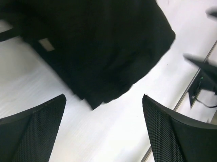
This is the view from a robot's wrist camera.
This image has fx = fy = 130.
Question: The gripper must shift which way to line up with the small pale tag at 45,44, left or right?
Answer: Confirmed: left.

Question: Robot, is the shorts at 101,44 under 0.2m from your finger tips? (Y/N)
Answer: Y

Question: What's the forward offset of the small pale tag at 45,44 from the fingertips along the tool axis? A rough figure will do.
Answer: 6cm from the fingertips.

